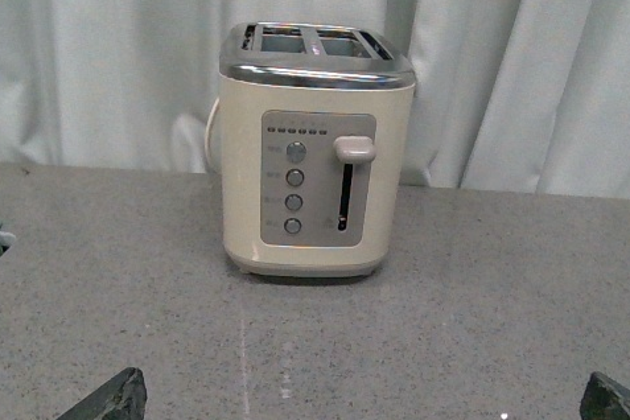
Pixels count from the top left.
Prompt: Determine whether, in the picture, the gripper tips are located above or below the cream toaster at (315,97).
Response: below

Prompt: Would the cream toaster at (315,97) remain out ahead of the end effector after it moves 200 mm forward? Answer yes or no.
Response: yes

